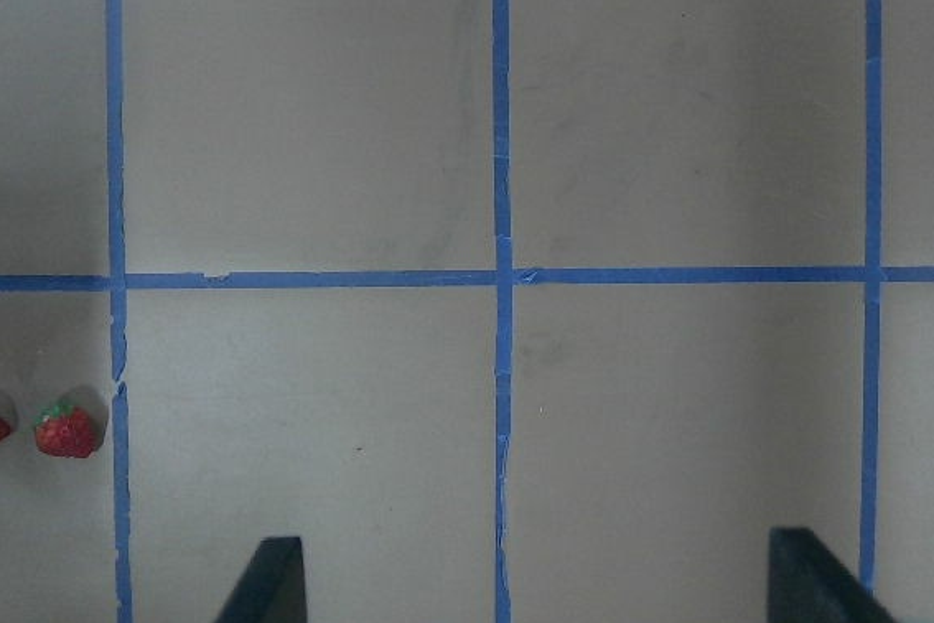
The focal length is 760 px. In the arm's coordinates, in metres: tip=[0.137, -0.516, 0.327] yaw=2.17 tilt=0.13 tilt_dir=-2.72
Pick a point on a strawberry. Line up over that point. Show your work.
Strawberry: pixel (66, 434)
Spot straight below the gripper: (487, 380)
Offset right in the image ≈ -0.257 m
Offset up in the image ≈ -0.025 m
Image right, in the arm's axes = (cos(yaw), sin(yaw)) = (cos(2.17), sin(2.17)) = (-0.564, 0.826)
Image up, in the arm's axes = (-sin(yaw), cos(yaw)) = (-0.826, -0.564)
Move = offset right · image right + offset up · image up = -0.257 · (-0.564, 0.826) + (-0.025) · (-0.826, -0.564) = (0.166, -0.198) m
New position = tip + move = (0.137, -0.516) + (0.166, -0.198) = (0.303, -0.714) m
Length of the move = √(0.166² + (-0.198)²) = 0.258 m
Lined up before moving (within 0.02 m)? 0.258 ≥ 0.02, so no
